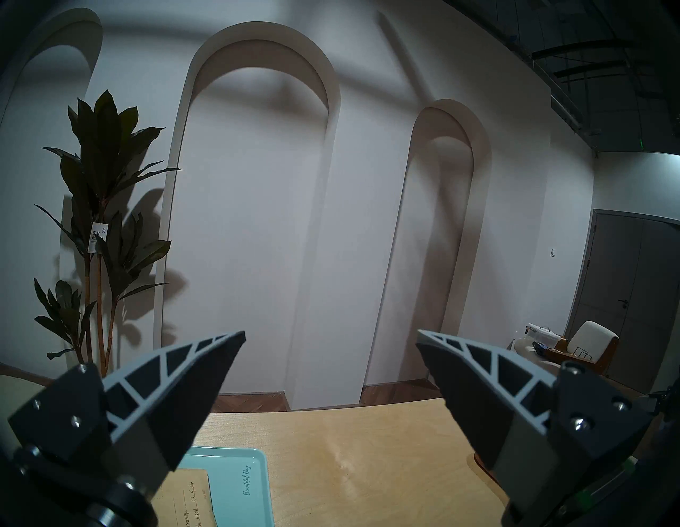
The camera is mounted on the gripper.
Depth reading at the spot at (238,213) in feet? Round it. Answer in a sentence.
The depth is 5 ft.
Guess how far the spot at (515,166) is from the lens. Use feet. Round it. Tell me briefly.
7 ft.
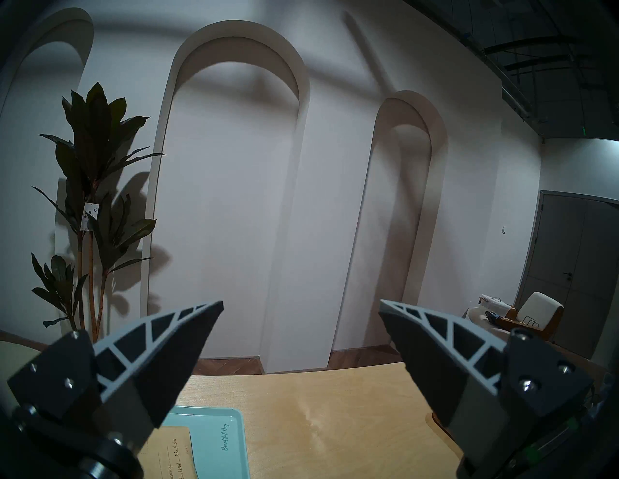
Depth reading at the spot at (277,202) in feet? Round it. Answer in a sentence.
The depth is 5 ft.
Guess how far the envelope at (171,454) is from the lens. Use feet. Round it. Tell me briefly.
1 ft.
